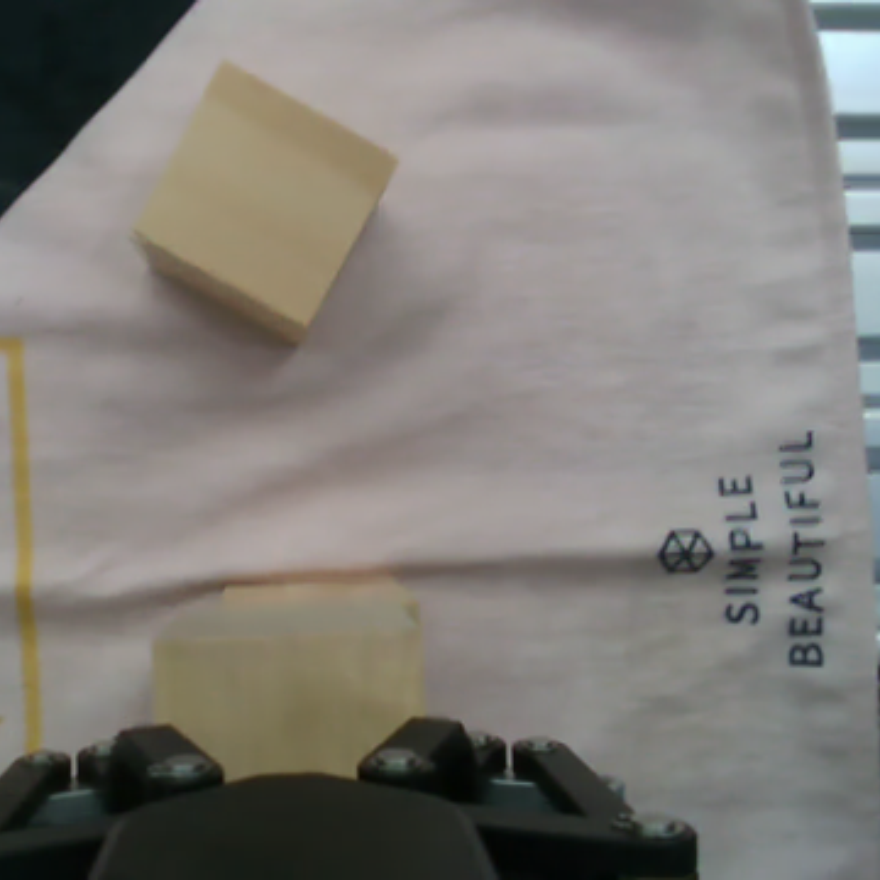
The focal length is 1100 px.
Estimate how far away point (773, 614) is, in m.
0.39
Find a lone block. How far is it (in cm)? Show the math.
Location: (265, 199)
Edges: (175, 157), (349, 250)
Size in the image = √((349 − 175)² + (250 − 157)²) = 197 px
Actual size ≈ 5.8 cm
Depth = focal length × actual size / size in the image = 1100 × 5.8 / 197 = 32.4 cm
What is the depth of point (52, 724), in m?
0.38
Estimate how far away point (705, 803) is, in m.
0.39
